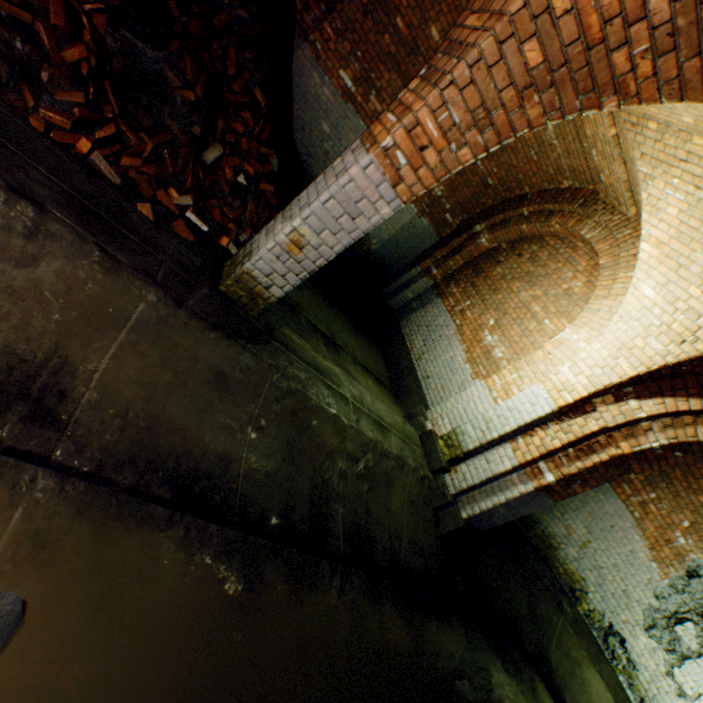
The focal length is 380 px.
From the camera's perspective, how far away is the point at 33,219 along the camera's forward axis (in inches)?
91.7

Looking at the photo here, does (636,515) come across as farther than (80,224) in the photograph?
Yes

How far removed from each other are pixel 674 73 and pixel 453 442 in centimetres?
451

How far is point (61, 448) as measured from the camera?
209 cm

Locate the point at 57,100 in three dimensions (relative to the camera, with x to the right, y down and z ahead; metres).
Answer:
(-2.45, -2.09, 3.07)

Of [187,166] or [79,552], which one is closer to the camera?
[79,552]

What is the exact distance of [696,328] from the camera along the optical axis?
4056mm

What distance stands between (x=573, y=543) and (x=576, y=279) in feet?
15.1

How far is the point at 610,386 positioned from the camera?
15.2ft

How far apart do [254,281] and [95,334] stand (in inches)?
46.8

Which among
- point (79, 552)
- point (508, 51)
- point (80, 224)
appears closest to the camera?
point (79, 552)

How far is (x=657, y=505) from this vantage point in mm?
6270

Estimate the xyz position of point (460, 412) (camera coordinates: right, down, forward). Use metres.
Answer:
(1.67, 0.94, 5.92)

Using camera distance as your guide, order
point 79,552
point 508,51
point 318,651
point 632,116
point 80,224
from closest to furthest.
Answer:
point 79,552 < point 508,51 < point 80,224 < point 318,651 < point 632,116

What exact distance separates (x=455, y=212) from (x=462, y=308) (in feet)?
7.20

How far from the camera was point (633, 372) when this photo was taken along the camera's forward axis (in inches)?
177

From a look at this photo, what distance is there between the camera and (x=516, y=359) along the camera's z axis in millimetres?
6321

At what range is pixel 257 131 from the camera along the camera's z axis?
551 cm

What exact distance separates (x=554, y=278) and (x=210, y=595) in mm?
6764

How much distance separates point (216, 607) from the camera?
2.47m

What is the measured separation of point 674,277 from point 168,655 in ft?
18.6

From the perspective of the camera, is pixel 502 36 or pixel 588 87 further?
pixel 588 87

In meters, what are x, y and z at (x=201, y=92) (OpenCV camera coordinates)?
(-1.68, -2.91, 4.18)
